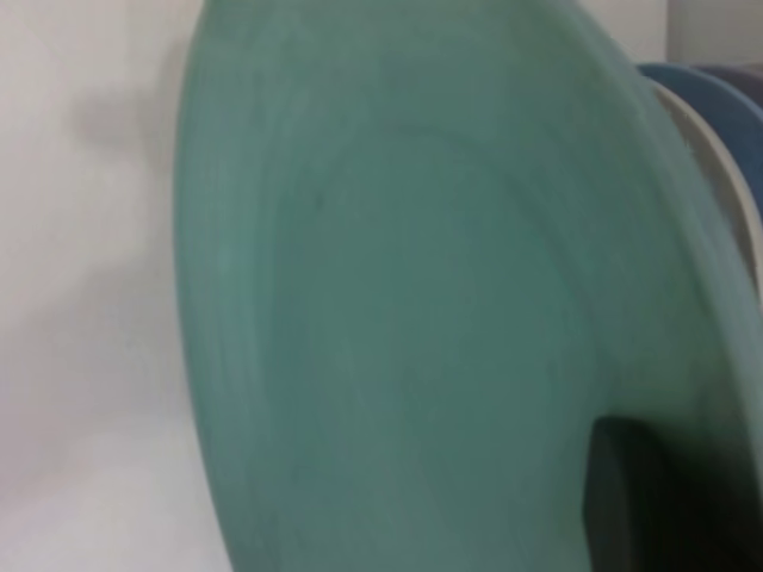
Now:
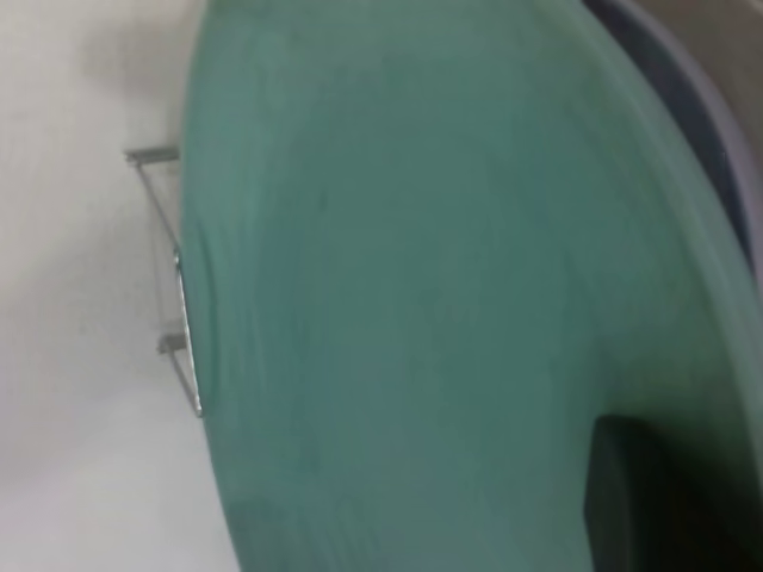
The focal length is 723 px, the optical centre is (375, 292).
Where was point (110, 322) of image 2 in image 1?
[155, 337]
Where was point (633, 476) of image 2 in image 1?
on the gripper
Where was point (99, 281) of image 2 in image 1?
[149, 302]
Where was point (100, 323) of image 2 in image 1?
[147, 337]
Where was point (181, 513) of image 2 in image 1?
[198, 513]
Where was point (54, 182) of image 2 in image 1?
[122, 217]
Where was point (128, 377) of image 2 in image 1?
[164, 386]
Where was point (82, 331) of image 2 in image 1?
[131, 344]
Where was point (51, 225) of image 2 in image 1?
[116, 252]
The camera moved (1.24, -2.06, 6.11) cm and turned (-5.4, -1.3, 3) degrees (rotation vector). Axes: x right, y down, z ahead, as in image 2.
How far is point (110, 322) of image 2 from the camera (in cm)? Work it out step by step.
Match in image 1: (155, 337)
Lens distortion: small
Corrected for the turn = (155, 337) rotated by (5.4, 1.3, -3) degrees = (174, 280)
Parallax in x = 174 − 110 = 64 px
Pixels from centre = 174 − 375 = -201 px
Depth = (focal length × move right − pixels from centre × move ahead) ÷ parallax = (723 × 1.24 − (-201) × 6.11) ÷ 64 = (896.52 − (-1228.11)) ÷ 64 = 2124.63 ÷ 64 = 33.2 cm
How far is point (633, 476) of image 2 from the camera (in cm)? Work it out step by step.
Match in image 1: it moves with the camera, so can't triangulate
Estimated depth ≈ 10.3 cm
